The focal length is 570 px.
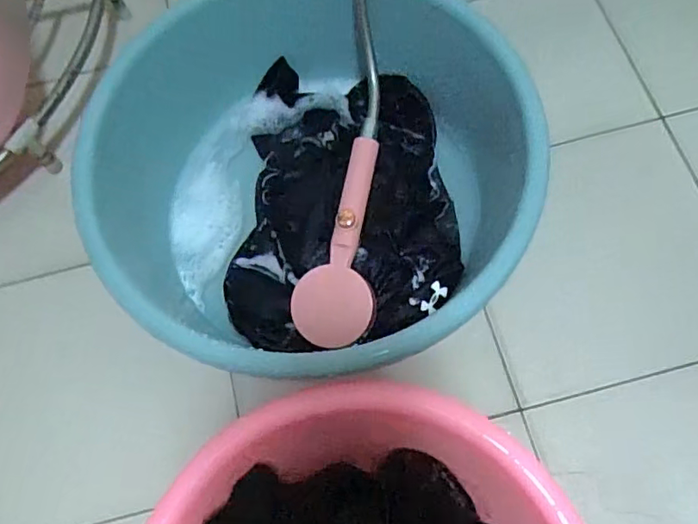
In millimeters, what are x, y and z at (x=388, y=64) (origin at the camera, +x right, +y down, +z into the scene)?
(49, -246, 716)

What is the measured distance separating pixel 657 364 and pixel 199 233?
0.543 m

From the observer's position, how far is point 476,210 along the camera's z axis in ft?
2.200

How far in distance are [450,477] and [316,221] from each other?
0.309 metres

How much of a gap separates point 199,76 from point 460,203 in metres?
0.340

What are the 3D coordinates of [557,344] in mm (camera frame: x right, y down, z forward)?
(235, 93, 647)

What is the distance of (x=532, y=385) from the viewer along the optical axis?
63.1 centimetres

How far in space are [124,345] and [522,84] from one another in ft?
1.819

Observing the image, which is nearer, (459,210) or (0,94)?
(459,210)

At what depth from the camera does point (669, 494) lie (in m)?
0.595

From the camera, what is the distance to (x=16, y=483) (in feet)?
2.108

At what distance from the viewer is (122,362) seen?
719 mm

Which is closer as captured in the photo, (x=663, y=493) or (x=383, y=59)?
(x=663, y=493)

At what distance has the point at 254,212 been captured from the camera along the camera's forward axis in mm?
707

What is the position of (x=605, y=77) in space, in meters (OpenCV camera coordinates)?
(0.352, -0.253, 0.789)

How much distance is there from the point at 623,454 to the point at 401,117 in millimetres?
462

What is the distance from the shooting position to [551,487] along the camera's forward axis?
0.462 meters

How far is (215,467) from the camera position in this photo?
0.489 m

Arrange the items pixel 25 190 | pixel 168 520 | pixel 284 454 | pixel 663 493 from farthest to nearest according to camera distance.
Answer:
pixel 25 190 > pixel 663 493 > pixel 284 454 > pixel 168 520

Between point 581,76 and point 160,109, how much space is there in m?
0.564

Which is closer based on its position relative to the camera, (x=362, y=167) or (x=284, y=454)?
(x=284, y=454)

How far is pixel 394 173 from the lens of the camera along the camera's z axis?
0.682 m

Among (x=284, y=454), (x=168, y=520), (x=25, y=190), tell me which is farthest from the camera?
(x=25, y=190)
